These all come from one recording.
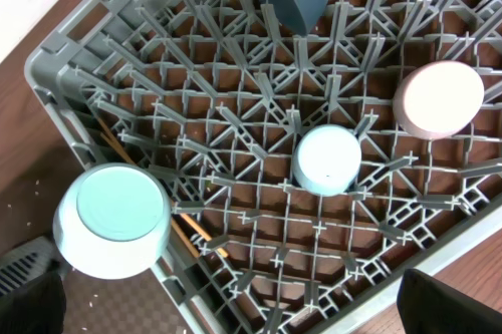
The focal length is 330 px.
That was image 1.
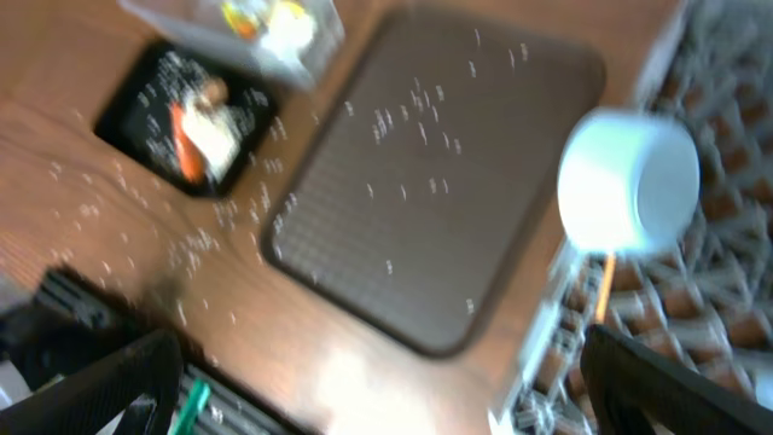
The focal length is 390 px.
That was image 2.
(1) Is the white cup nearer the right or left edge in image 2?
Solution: right
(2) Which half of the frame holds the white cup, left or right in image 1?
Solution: left
